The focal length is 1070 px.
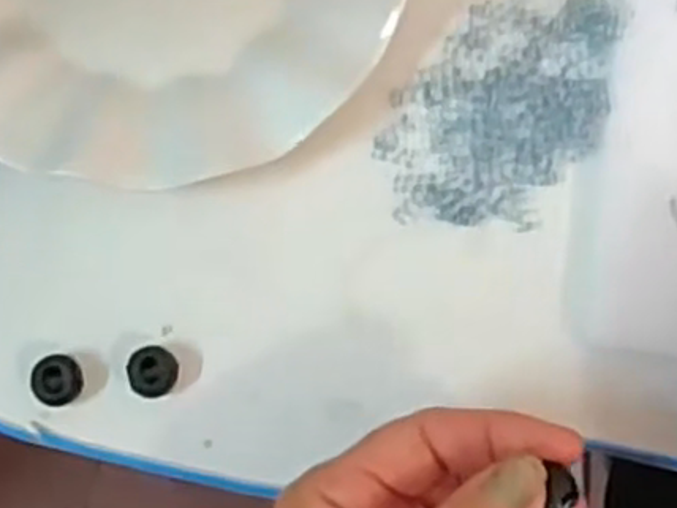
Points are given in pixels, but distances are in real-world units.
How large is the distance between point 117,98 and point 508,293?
0.510 ft

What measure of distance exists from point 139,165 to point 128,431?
0.09 m

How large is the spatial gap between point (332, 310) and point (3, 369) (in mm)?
118

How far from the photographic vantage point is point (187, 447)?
37.0 centimetres

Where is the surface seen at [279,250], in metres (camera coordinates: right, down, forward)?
(-0.021, -0.001, 0.381)

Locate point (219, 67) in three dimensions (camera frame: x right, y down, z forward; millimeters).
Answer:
(-43, -67, 384)

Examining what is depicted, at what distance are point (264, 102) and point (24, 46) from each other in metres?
0.09

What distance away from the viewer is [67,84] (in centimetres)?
37.7

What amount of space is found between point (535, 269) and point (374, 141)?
2.91 inches

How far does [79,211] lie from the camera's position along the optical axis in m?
0.38

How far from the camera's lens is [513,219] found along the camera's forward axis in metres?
0.39

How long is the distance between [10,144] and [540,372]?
200mm

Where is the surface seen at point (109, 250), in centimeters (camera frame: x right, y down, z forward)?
(-8.2, -0.1, 38.0)

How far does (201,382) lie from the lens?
14.76 inches

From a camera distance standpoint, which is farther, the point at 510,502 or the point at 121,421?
the point at 121,421

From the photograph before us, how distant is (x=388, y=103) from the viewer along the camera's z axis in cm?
39.4

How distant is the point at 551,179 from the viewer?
0.39m

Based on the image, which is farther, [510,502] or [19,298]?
[19,298]

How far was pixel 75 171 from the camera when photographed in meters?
0.36

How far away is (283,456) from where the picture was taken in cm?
37.0

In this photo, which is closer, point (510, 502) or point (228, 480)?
point (510, 502)
